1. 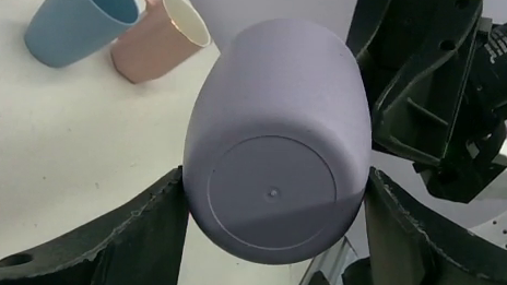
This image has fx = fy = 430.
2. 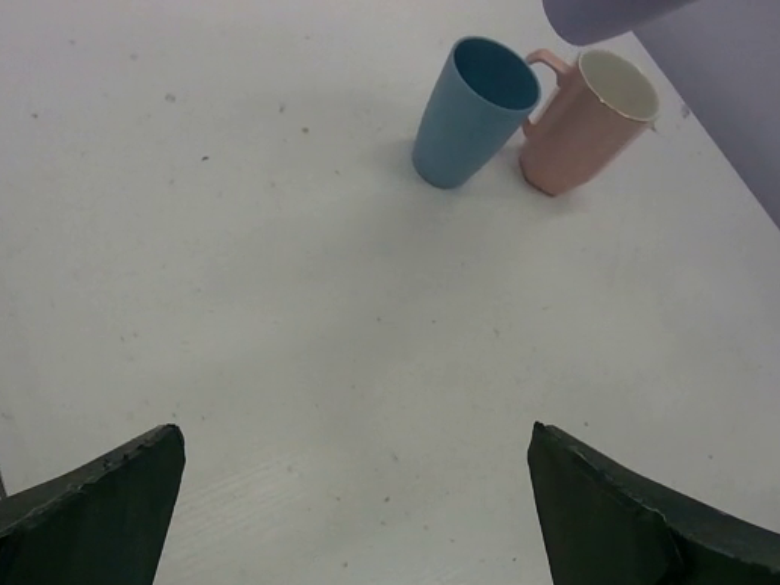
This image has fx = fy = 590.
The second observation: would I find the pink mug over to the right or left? Right
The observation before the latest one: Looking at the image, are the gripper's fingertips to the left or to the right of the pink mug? Right
